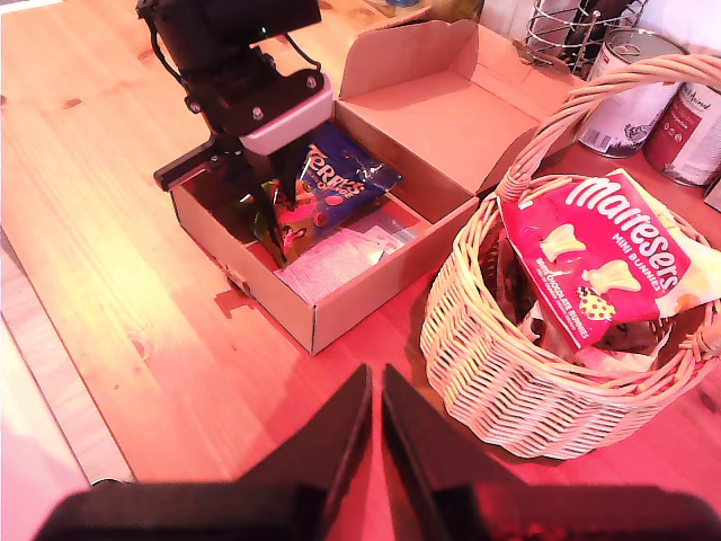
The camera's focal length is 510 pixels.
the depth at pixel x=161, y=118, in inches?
About 23.4 in
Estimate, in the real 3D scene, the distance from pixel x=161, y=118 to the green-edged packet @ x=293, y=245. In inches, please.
About 10.3 in
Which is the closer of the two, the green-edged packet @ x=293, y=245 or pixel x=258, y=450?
Pixel x=258, y=450
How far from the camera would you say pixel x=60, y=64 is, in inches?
About 25.3 in
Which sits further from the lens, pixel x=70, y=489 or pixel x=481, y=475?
Pixel x=70, y=489
